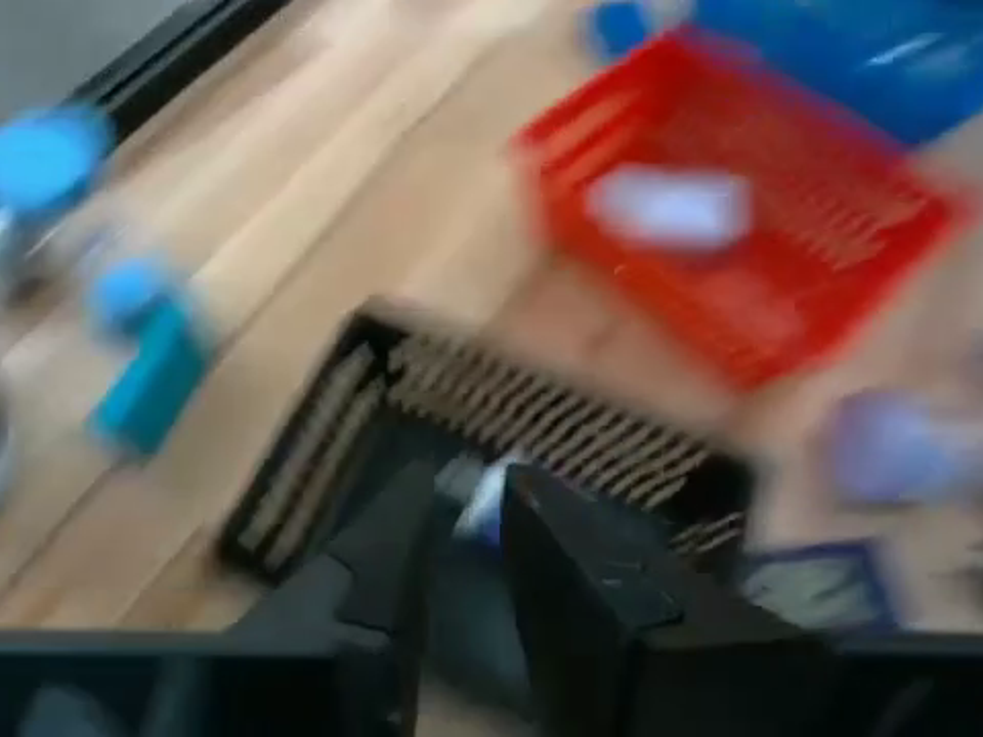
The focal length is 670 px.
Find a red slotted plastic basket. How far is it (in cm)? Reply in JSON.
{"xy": [762, 304], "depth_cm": 30.1}
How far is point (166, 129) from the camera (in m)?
0.370
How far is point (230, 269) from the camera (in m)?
0.325
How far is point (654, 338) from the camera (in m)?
0.300
